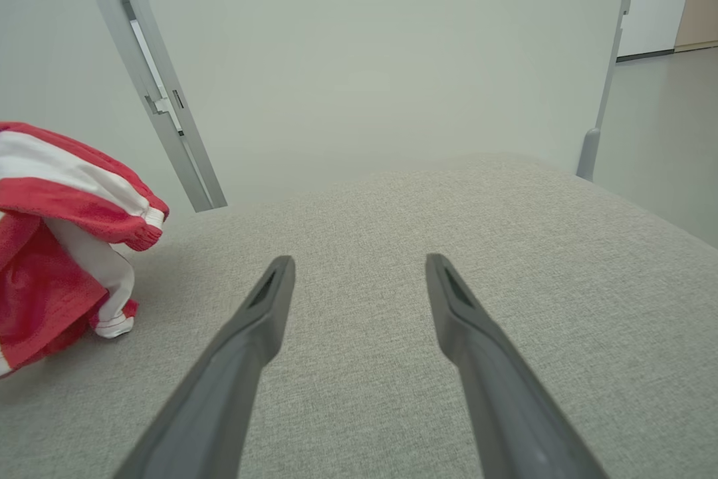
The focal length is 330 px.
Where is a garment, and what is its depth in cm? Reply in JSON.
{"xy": [34, 265], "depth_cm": 21.2}
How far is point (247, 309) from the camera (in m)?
0.09
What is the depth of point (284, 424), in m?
0.19
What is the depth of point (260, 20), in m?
0.60
